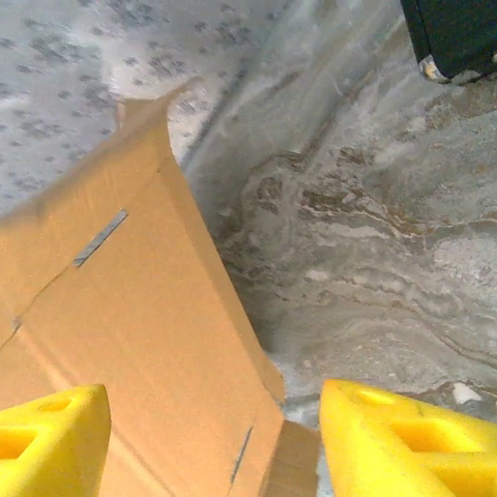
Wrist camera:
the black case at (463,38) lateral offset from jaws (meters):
0.16 to the right
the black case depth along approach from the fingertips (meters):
0.22
